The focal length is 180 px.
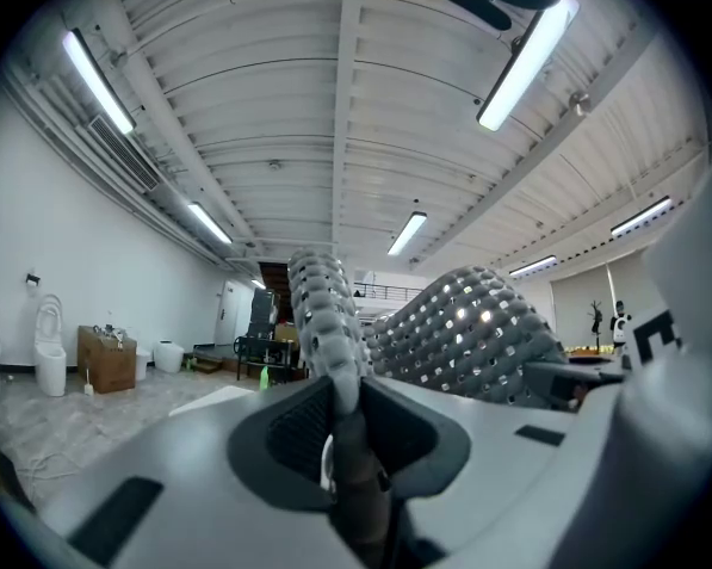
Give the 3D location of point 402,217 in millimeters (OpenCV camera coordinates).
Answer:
(676, -970, 2490)

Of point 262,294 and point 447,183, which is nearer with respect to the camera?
point 447,183

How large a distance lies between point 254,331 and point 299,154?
10.777 ft

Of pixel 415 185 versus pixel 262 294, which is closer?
pixel 415 185

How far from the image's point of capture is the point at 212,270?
3.598 m

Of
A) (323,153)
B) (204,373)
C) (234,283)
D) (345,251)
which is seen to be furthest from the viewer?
(234,283)

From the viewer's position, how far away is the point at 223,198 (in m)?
2.248

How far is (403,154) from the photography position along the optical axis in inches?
63.83

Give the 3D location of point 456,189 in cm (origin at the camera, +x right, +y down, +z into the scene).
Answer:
(118.7, -113.2, 184.6)

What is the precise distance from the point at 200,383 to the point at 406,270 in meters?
4.241

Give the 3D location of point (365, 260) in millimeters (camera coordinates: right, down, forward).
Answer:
(207, -518, 3862)

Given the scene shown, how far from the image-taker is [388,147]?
5.191ft

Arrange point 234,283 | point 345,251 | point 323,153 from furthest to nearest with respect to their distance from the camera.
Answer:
point 234,283, point 345,251, point 323,153

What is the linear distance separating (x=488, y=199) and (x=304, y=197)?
2.539 metres

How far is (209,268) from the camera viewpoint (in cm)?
344.7

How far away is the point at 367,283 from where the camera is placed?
4197 mm

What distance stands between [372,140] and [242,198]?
2313 millimetres

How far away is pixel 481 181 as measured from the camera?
5.492ft

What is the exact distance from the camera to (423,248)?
10.138ft

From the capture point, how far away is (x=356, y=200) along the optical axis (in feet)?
7.765

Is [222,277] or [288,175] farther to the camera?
[222,277]

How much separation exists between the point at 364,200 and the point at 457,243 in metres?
1.643

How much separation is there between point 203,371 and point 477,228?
4.923m
